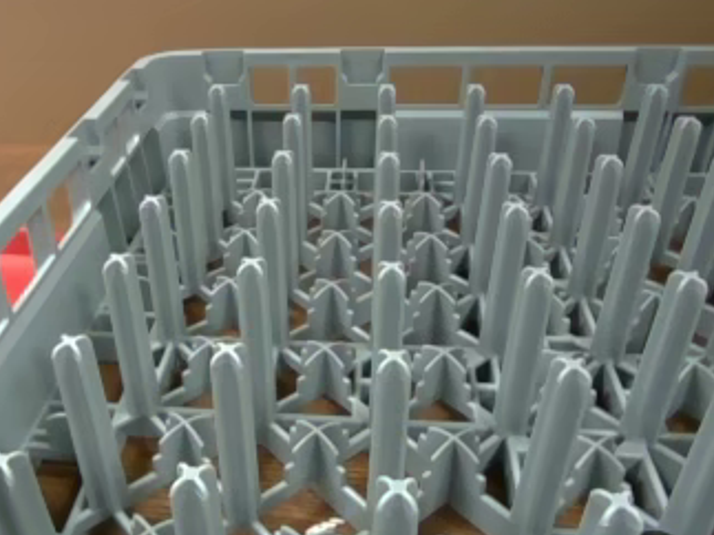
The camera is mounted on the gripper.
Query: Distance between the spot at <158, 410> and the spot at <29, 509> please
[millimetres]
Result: 117 mm.
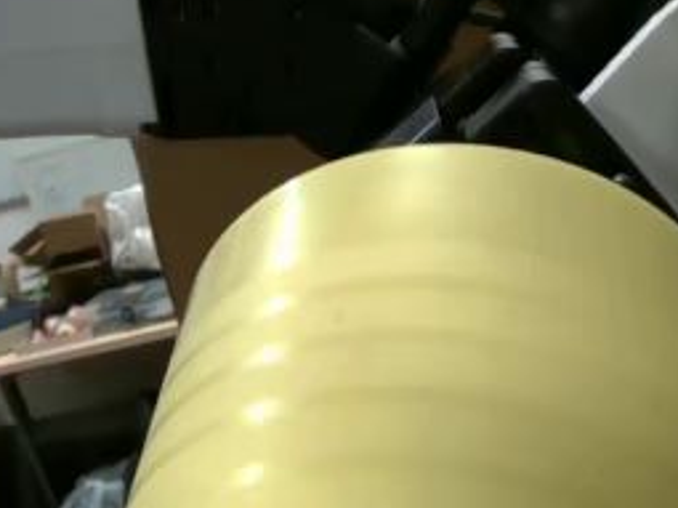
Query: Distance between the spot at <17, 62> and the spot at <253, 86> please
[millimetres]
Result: 79 mm.
